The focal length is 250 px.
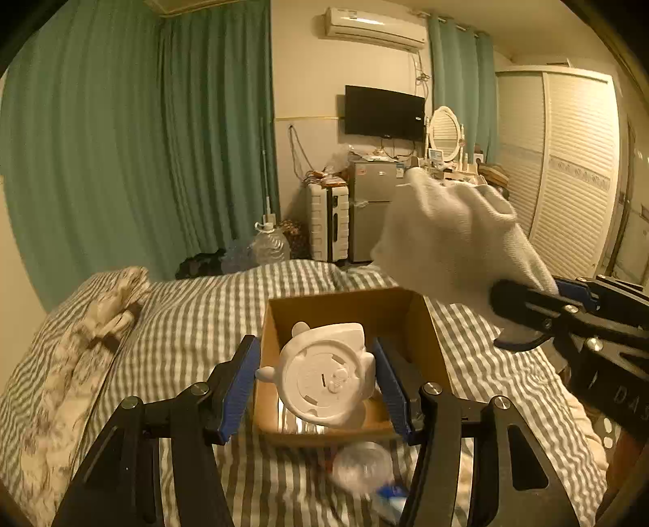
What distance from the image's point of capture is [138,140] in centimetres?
116.2

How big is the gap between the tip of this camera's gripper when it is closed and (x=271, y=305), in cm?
22.5

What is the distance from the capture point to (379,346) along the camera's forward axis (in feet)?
0.337

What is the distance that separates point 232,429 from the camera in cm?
6.9

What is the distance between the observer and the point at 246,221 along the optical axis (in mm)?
2123

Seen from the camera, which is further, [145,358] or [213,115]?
[213,115]

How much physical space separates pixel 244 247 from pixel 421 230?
1.862 m

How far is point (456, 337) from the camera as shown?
1.152 ft

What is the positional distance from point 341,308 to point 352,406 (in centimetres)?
27.4

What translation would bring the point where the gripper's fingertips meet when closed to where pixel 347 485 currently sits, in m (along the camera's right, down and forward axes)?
(0.034, 0.180, 0.059)

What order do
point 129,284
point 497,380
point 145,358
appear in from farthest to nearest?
1. point 129,284
2. point 145,358
3. point 497,380

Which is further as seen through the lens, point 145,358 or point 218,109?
point 218,109

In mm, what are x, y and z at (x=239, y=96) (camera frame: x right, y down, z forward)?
(-611, -1475, 1575)

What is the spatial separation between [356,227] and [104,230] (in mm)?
1650

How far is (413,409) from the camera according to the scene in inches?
2.66

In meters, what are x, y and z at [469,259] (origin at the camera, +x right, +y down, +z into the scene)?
(0.074, -0.008, 0.102)

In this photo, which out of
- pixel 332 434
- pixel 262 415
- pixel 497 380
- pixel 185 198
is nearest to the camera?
pixel 332 434

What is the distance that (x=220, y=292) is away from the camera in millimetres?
443

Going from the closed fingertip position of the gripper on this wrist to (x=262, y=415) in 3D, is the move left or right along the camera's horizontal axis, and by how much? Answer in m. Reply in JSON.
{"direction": "left", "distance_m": 0.056}

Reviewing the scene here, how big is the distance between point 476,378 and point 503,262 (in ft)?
0.952

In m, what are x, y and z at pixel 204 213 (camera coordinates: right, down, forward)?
(-0.968, -0.562, 2.002)

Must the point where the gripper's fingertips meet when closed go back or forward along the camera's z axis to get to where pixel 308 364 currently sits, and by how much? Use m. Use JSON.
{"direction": "back", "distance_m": 0.036}

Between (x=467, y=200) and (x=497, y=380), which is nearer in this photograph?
(x=467, y=200)

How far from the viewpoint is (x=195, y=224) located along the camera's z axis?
2027 mm

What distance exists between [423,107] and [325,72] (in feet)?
2.956

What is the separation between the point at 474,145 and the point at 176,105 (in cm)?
273.1

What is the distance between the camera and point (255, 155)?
1863 mm
